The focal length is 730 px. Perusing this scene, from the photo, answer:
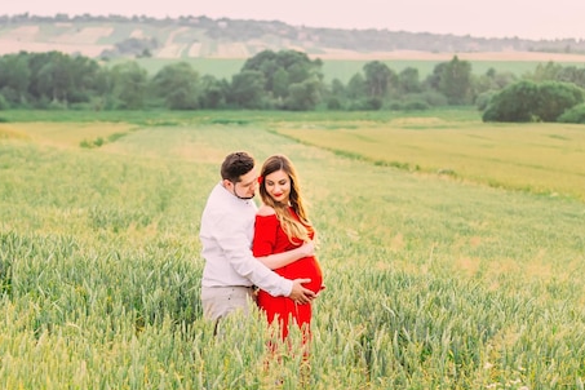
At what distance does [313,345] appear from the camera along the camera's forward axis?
437 cm

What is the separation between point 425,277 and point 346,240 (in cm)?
817

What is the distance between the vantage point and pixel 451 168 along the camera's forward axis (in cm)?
4640

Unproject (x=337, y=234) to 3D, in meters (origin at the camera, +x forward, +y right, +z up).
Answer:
(16.89, 1.05, -0.91)

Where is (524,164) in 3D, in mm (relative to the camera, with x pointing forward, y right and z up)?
(50263, 16152, 2115)

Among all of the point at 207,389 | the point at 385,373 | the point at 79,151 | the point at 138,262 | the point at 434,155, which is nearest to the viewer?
the point at 207,389

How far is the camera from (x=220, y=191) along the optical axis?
18.2 feet

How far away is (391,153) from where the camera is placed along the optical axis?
5867 cm

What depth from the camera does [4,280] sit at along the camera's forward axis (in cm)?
676

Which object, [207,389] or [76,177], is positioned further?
[76,177]

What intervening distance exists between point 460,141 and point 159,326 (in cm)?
7015

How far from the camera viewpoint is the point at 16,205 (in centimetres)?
1703

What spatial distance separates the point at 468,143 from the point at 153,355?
67271 mm

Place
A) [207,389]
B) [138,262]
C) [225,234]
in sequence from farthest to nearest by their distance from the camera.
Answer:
[138,262], [225,234], [207,389]

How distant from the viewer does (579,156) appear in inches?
2117

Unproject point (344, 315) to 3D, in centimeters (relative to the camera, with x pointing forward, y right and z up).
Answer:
(570, 40, -95)

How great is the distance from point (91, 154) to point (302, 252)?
33.9 metres

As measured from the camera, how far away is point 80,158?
33.4 meters

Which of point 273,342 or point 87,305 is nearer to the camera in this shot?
point 273,342

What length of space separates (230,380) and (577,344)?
2.82 metres

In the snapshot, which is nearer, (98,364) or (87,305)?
(98,364)

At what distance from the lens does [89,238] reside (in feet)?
34.1

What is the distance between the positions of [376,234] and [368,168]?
101 feet
